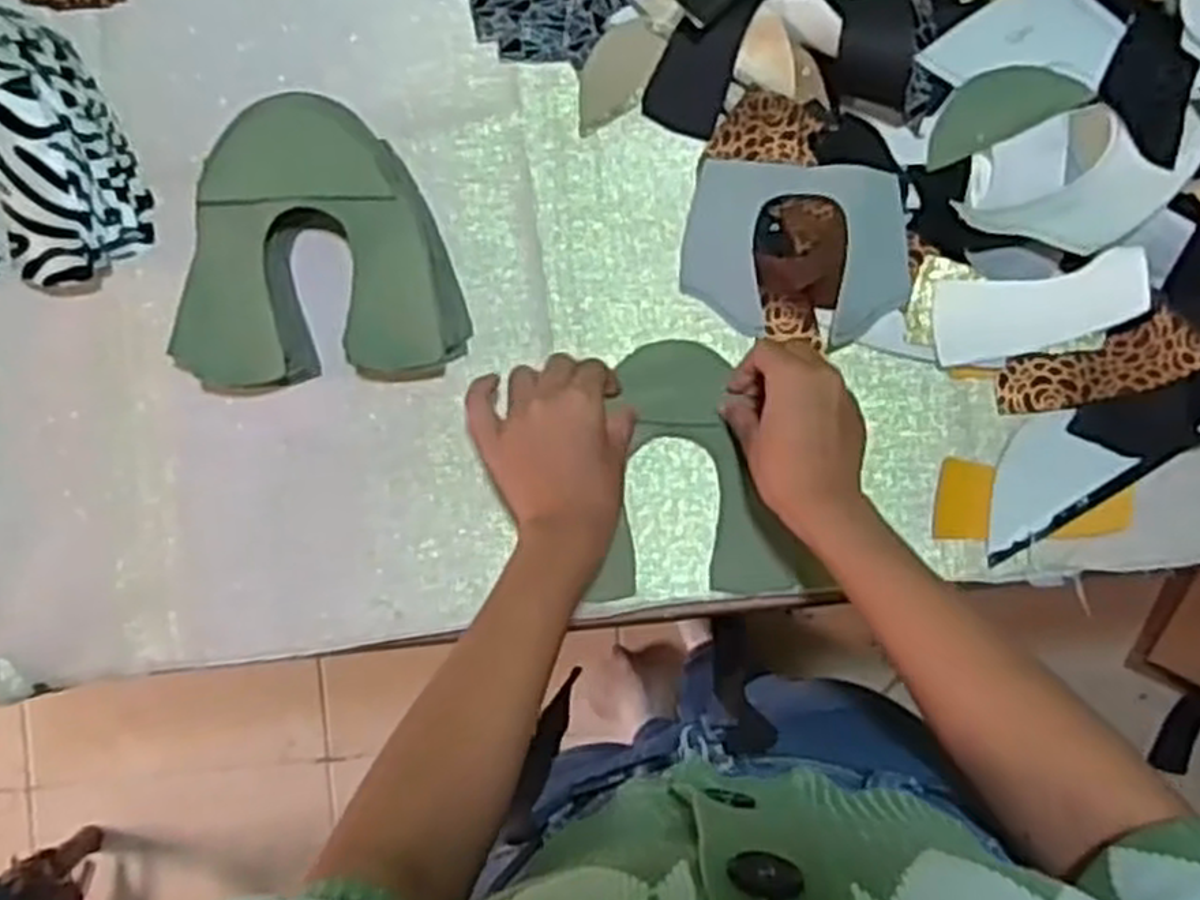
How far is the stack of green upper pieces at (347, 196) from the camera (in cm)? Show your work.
Endpoints: (172, 328), (472, 326)
Physical size ≈ 18.8 cm
Apparent size = √((472 - 172)² + (328 - 326)²) = 300 px
Focal length ≈ 1050 px
Distance = focal length × physical size / apparent size = 1050 × 18.8 / 300 = 65.8 cm
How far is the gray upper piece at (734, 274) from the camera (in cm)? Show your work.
Endpoints: (679, 256), (909, 256)
Physical size ≈ 14.6 cm
Apparent size = 909 - 679 = 230 px
Distance = focal length × physical size / apparent size = 1050 × 14.6 / 230 = 66.7 cm
